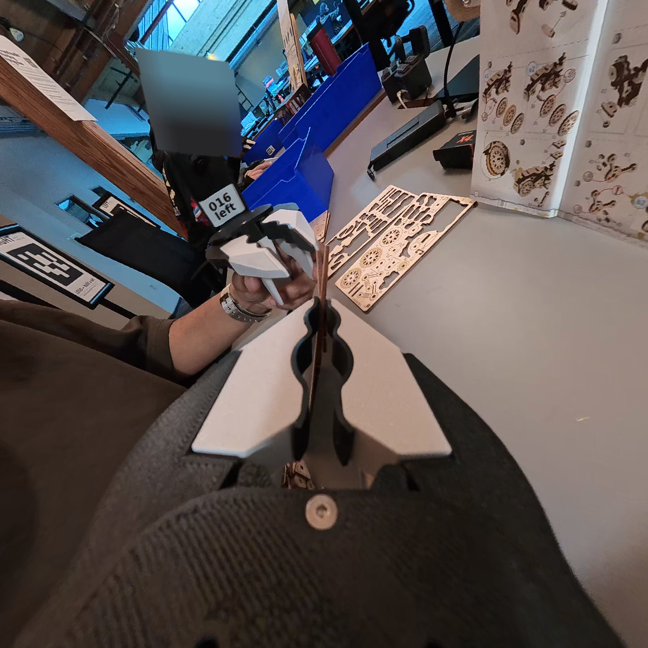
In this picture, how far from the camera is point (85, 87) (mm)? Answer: 4568 millimeters
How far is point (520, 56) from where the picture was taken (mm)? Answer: 185 millimeters
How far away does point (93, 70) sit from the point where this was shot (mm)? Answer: 4478 millimeters
